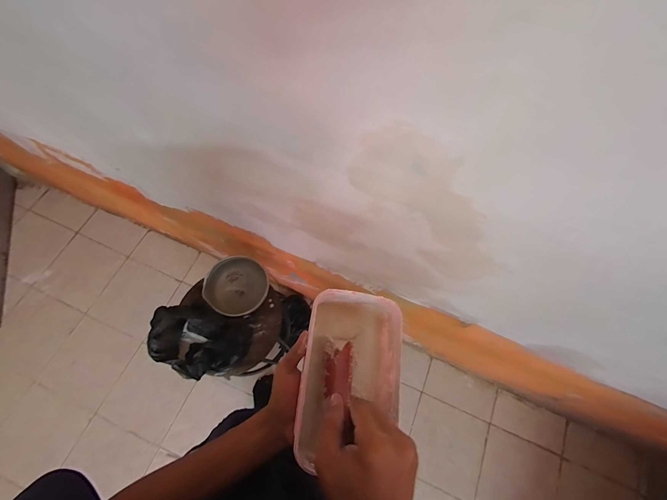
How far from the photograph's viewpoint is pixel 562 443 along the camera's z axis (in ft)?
4.107

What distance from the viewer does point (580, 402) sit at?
1.016 m

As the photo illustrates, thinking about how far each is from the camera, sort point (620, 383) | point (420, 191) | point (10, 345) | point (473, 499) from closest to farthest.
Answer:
point (420, 191)
point (620, 383)
point (473, 499)
point (10, 345)

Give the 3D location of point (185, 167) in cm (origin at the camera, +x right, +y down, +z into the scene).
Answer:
(-32.7, -18.2, 66.0)

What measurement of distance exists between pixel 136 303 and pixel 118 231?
41.1 cm

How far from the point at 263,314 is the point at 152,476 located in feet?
2.012

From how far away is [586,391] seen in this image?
94.5 cm

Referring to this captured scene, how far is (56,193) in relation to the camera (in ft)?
5.313

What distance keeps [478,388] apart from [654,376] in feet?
2.423

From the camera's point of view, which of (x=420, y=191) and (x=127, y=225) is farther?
(x=127, y=225)

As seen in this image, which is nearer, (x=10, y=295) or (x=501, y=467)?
(x=501, y=467)

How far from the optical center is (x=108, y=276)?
4.757 ft

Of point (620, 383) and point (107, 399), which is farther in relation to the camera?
point (107, 399)

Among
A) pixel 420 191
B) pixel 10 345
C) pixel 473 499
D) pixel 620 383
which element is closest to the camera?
pixel 420 191

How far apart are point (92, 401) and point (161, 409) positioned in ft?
0.925

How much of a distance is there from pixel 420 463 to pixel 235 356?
0.915m

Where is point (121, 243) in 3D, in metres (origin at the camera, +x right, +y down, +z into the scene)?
(-1.069, -0.032, 1.510)

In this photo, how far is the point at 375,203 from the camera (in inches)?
18.37

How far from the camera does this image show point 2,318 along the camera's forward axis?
4.432ft

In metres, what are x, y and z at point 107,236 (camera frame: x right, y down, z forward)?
(-1.143, -0.068, 1.517)

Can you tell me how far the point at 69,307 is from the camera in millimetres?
1388

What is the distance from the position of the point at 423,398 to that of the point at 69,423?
1.449m

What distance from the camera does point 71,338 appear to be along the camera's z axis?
1.329 metres
